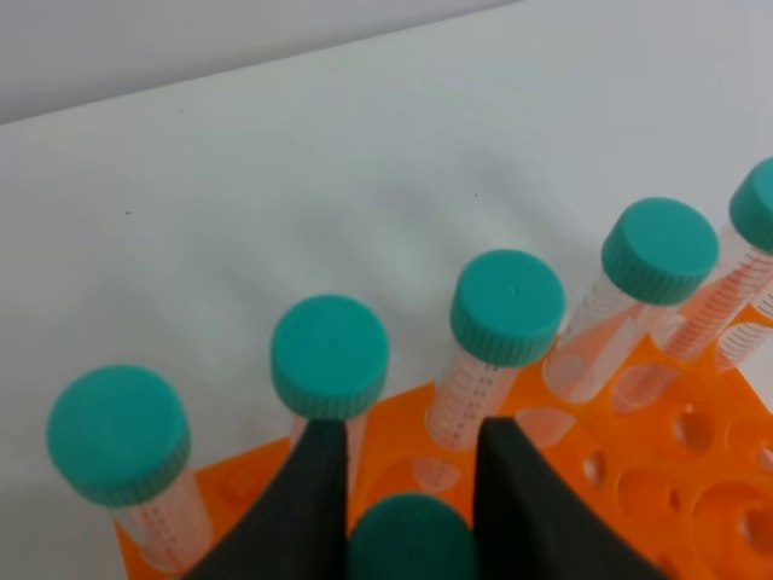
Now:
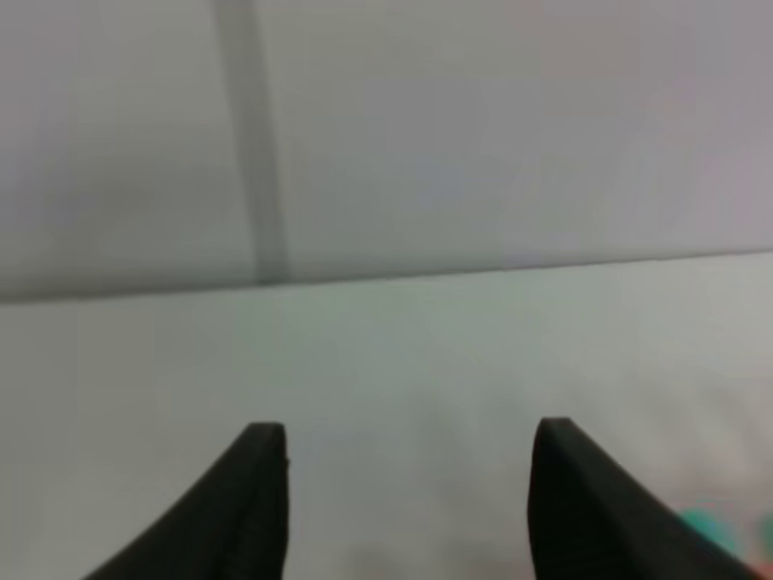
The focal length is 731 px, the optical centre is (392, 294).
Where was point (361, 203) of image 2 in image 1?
out of view
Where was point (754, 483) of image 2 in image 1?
[434, 304]
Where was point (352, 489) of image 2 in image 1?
out of view
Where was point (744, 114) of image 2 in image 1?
out of view
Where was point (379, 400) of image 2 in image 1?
out of view
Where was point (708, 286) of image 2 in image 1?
[371, 72]
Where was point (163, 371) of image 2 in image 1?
out of view
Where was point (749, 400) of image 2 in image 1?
[426, 201]
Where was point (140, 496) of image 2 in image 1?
out of view
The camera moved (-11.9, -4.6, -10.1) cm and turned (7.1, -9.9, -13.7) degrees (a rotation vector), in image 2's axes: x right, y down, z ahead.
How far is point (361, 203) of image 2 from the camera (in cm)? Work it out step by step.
Same point in image 1: out of view, so can't triangulate
Estimated depth ~ 43.9 cm
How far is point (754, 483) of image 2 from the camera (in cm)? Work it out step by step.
Same point in image 1: (434, 304)
Lens distortion: small
Without the rotation = (434, 304) rotated by (-7.1, 9.9, 13.7) degrees = (549, 421)
Parallax in x = 549 - 754 = -205 px
Pixels from centre = 549 - 392 = 157 px
Depth = (focal length * move right - pixels from centre * move ahead) / parallax = (731 * (-11.9) - 157 * (-10.1)) / (-205) = (-8698.9 - (-1585.7)) / (-205) = -7113.2 / (-205) = 34.7 cm
